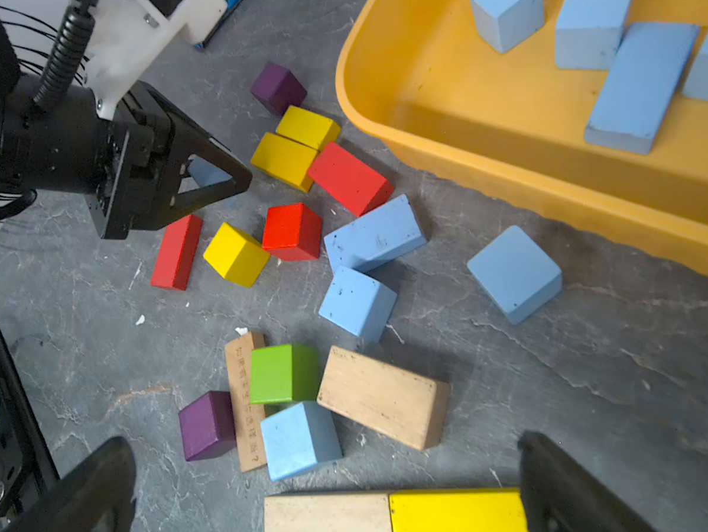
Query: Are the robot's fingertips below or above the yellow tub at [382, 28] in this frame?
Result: Below
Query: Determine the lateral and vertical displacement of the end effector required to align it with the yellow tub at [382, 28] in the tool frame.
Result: Right: 0.034 m / up: 0.081 m
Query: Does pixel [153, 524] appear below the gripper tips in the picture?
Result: Yes
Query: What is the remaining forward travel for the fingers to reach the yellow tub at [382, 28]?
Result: Approximately 0.212 m
